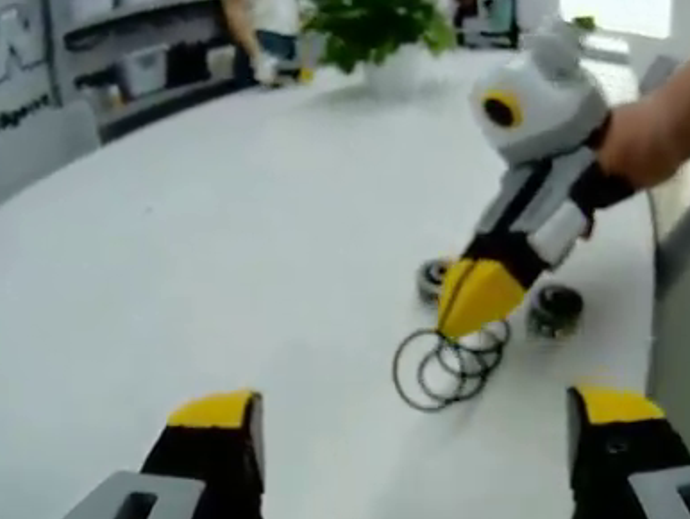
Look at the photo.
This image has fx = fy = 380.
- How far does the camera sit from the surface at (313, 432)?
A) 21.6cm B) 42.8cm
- A
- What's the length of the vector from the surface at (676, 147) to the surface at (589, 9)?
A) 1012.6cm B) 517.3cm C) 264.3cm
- B
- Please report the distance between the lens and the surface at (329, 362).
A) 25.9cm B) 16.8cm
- A
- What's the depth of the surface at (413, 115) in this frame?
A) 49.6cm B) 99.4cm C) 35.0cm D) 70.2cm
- D
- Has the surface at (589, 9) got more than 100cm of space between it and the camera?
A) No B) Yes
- B
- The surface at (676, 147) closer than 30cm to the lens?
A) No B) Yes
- B
